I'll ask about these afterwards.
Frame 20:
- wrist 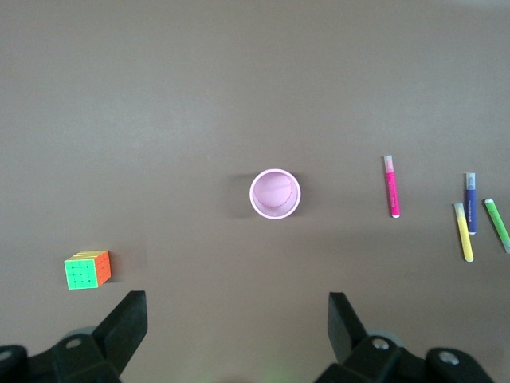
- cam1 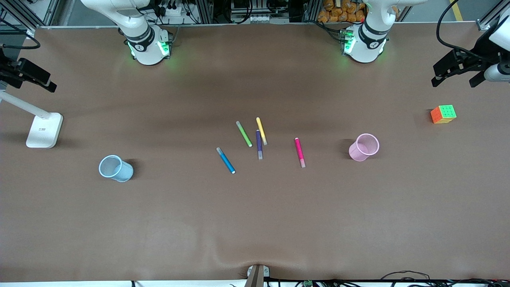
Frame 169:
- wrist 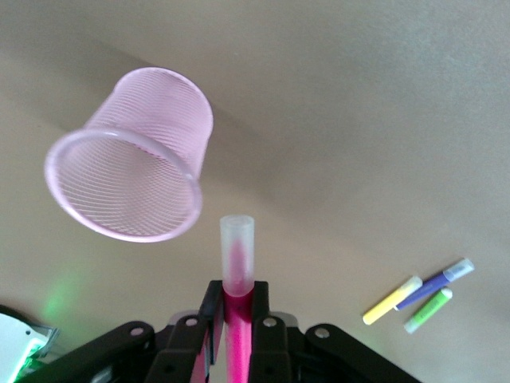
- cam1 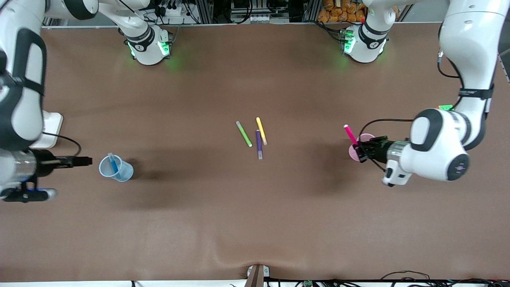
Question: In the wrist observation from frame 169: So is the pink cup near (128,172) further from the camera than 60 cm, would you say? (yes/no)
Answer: no

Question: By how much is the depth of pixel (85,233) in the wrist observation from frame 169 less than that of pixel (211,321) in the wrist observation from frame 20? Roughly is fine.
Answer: 32 cm

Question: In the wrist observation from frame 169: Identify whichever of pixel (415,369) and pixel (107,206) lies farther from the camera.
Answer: pixel (415,369)

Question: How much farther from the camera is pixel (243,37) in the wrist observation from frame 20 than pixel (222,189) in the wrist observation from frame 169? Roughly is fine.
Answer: 29 cm

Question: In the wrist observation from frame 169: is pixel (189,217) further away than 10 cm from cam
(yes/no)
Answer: yes

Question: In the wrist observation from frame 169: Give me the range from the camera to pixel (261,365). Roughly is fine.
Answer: around 9 cm

